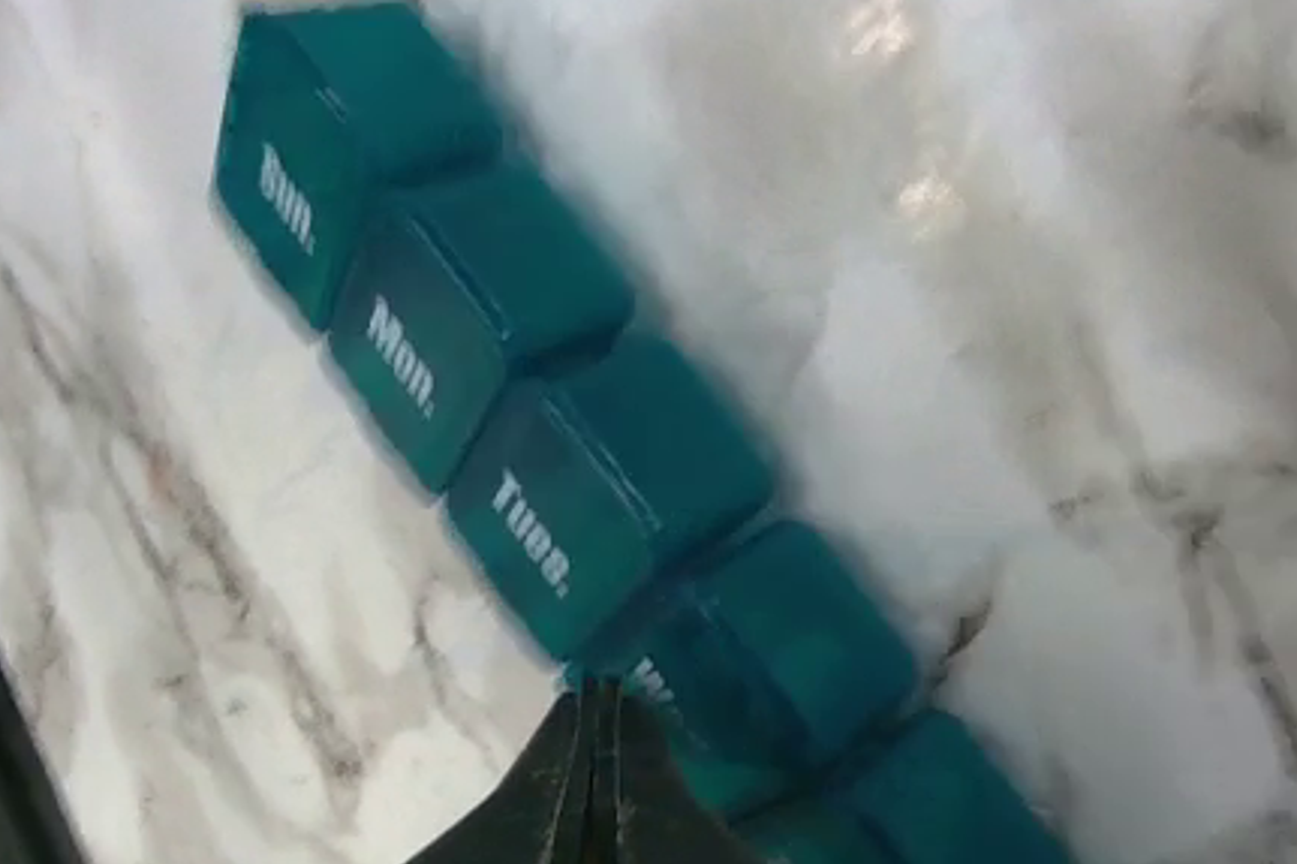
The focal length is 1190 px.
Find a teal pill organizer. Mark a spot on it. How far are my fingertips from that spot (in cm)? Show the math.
Where the fingertips would meet: at (606, 720), depth ≈ 14.9 cm
Teal pill organizer: at (482, 284), depth ≈ 14.0 cm
Forward = object depth - fingertip depth = 14.0 - 14.9 = -0.9 cm
Right of the fingertips ≈ -1.4 cm
Down from the fingertips ≈ -5.3 cm
Straight-line distance = √(forward² + right² + down²) = √((-0.9)² + (-1.4)² + (-5.3)²) = 5.6 cm
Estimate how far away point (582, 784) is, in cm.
10.9
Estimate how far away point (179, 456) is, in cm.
22.0
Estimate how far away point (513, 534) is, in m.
0.15
